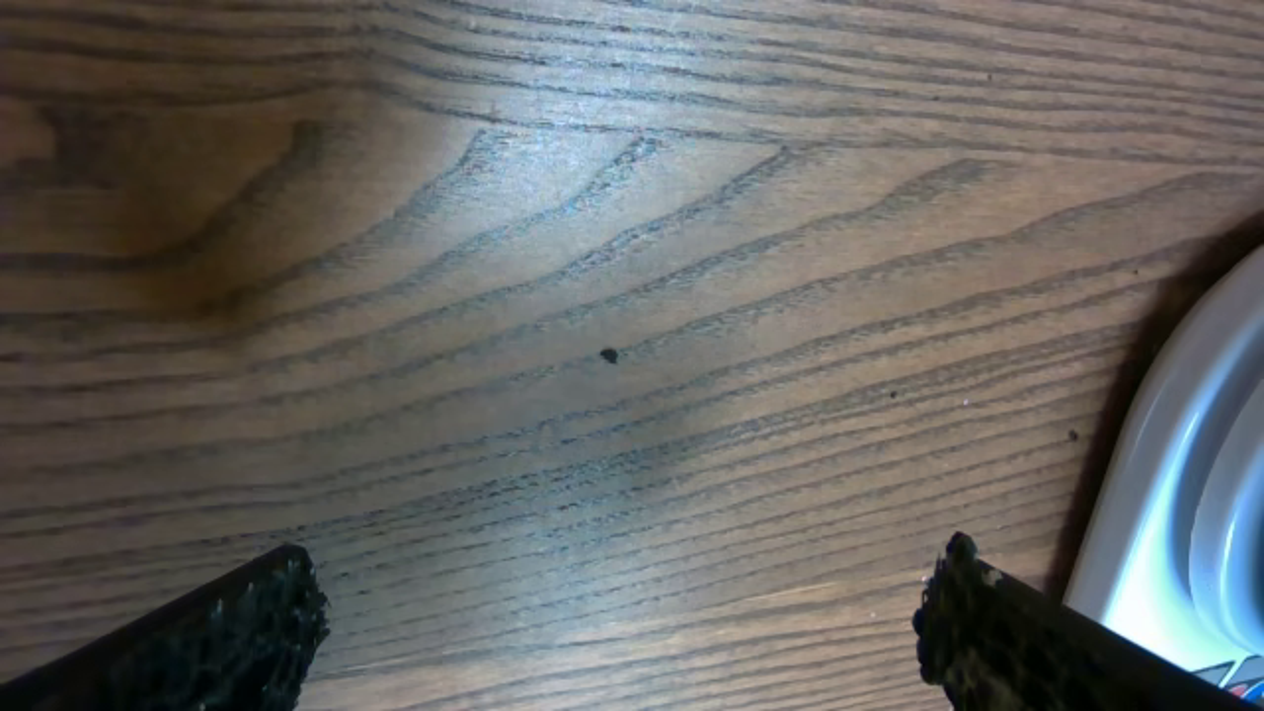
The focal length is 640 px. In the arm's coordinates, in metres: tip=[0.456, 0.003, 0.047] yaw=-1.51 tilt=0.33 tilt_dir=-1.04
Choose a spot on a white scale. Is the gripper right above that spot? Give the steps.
White scale: pixel (1170, 565)
Spot straight below the gripper: (560, 435)
Error right in the picture ≈ 0.189 m
Error up in the picture ≈ -0.061 m
Picture right, in the arm's axes = (cos(yaw), sin(yaw)) = (cos(-1.51), sin(-1.51)) = (0.061, -0.998)
Picture up, in the arm's axes = (-sin(yaw), cos(yaw)) = (0.998, 0.061)
Move = error right × picture right + error up × picture up = 0.189 × (0.061, -0.998) + (-0.061) × (0.998, 0.061) = (-0.049, -0.192) m
Target = tip + move = (0.456, 0.003) + (-0.049, -0.192) = (0.407, -0.189) m
Distance to move = √((-0.049)² + (-0.192)²) = 0.198 m
Lined up (within 0.02 m)? 0.198 ≥ 0.02, so no
